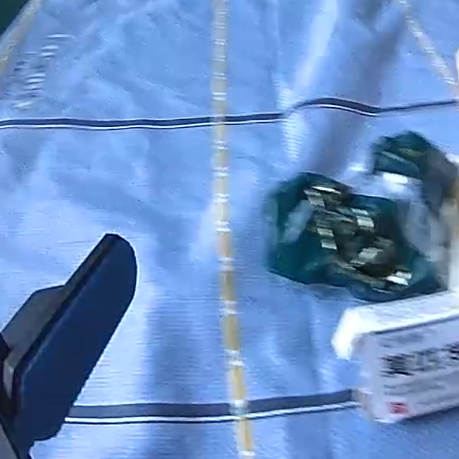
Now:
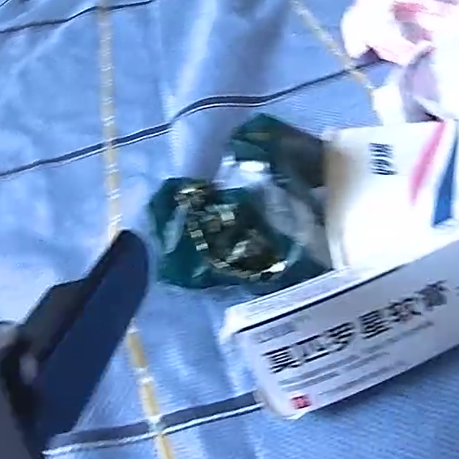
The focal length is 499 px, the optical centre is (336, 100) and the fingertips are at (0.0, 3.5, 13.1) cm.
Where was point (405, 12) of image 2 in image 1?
out of view
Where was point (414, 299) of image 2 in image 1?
out of view
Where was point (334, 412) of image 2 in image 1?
[420, 422]
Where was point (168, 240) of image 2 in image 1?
[288, 231]
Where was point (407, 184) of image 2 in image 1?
out of view
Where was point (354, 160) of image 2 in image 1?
out of view
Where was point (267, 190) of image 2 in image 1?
[413, 206]
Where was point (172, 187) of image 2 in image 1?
[305, 181]
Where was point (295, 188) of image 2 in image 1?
[435, 208]
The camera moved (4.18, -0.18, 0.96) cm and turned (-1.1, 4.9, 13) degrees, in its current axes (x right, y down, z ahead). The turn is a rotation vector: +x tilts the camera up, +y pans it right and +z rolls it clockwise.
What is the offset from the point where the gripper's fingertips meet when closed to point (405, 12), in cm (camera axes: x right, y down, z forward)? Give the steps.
Match in image 1: out of view, so can't triangulate
Estimated depth ≈ 29.1 cm
Right of the camera = (x - centre x) × depth / focal length = (405 - 336) × 29.1 / 499 = 4.0 cm
Down from the camera = (y - centre y) × depth / focal length = (12 - 100) × 29.1 / 499 = -5.1 cm
From the fingertips = (right, down, depth) - fingertips = (4.0, -5.1, 29.1) - (0.0, 3.5, 13.1) = (4.0, -8.6, 16.0) cm
Is that point where the fingertips would close? no
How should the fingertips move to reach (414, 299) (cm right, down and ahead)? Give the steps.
Match in image 1: out of view, so can't triangulate
Estimated depth ≈ 14.1 cm
Right of the camera ≈ 2.3 cm
Down from the camera ≈ 6.0 cm
From the fingertips = (right, down, depth) - fingertips = (2.3, 6.0, 14.1) - (0.0, 3.5, 13.1) = (2.3, 2.5, 1.0) cm
Is that point where the fingertips would close? no
